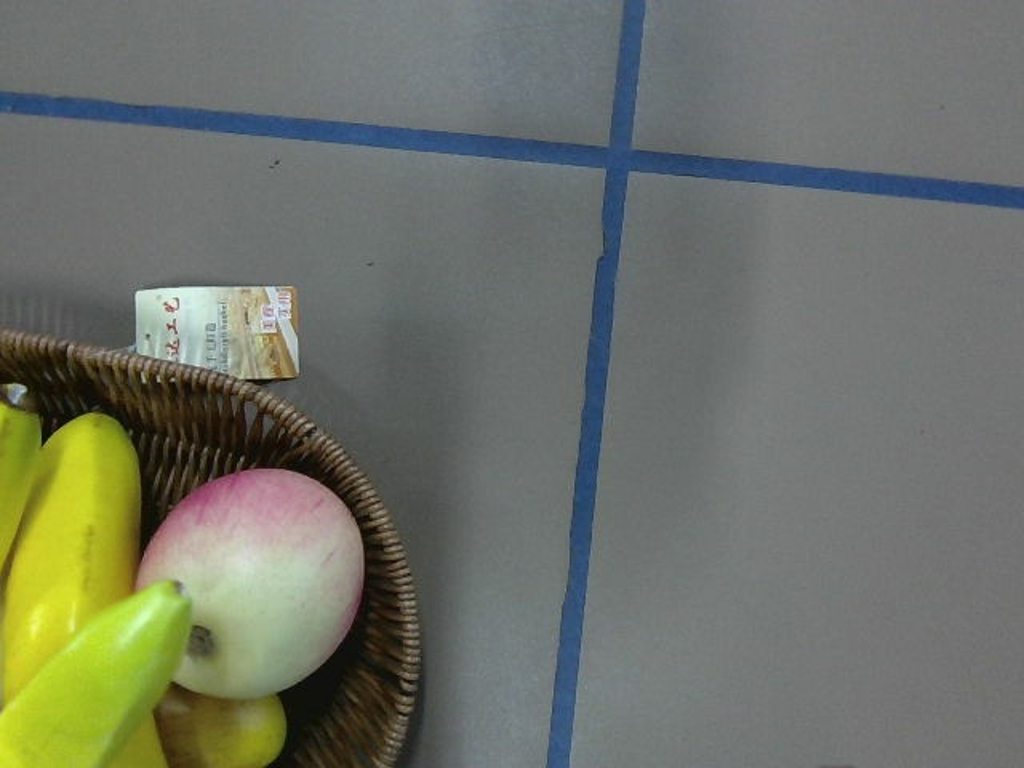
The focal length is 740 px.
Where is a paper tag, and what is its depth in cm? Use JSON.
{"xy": [216, 332], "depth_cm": 33.5}
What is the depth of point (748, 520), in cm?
34.2
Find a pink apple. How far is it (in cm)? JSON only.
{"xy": [248, 578], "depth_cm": 25.5}
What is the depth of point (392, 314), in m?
0.344
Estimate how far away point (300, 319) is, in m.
0.344
